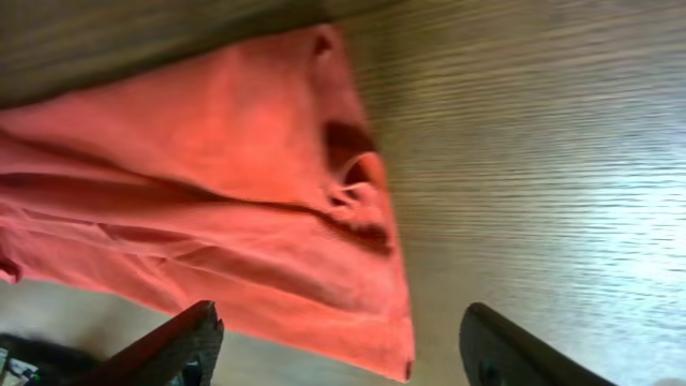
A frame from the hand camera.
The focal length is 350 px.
Operator: Where does the orange-red fabric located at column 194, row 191 sit, left or right, with respect to the gripper?
Robot: left
Operator: In the approach direction, what's the distance between the fingertips and the orange-red fabric?
Robot: ~10.5 centimeters
